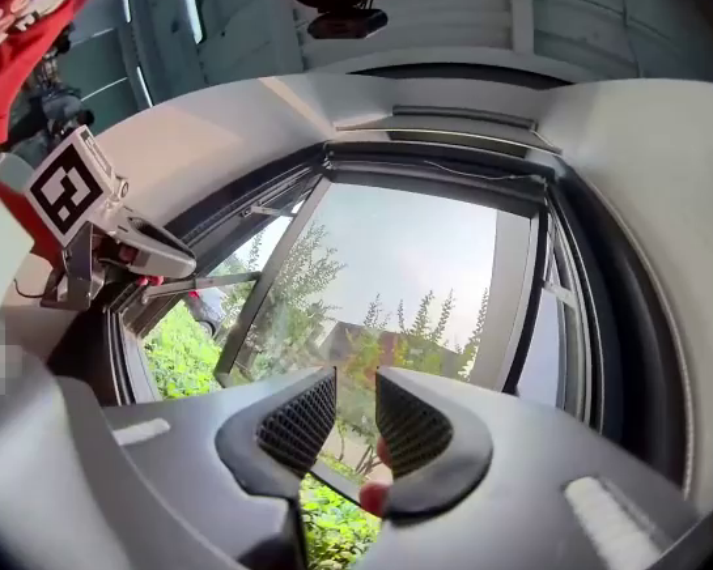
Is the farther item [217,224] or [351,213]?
[351,213]

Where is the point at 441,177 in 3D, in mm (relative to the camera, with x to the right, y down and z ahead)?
(224, -280, 450)

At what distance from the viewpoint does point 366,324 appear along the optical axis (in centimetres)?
46.1

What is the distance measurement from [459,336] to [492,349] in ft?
0.242

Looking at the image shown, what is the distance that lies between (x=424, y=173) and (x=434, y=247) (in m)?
0.207

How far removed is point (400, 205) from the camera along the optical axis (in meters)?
0.527

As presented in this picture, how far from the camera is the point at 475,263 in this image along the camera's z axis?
41.9cm

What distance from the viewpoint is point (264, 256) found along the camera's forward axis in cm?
56.8

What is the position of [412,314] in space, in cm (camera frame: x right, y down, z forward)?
(12.7, 6.7, 43.7)

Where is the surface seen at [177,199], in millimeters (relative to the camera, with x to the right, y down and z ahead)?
(-389, -179, 316)

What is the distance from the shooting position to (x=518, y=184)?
35.9 cm

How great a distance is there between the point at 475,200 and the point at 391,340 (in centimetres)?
41.3

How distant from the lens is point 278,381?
3.28 inches

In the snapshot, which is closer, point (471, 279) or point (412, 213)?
point (471, 279)

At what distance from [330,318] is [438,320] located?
259 mm

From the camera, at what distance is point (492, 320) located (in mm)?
374

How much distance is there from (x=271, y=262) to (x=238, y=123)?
0.393m

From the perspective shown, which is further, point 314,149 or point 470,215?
point 314,149

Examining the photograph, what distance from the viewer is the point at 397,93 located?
0.796 meters

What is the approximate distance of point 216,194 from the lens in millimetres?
384

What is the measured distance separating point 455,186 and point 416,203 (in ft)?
0.380
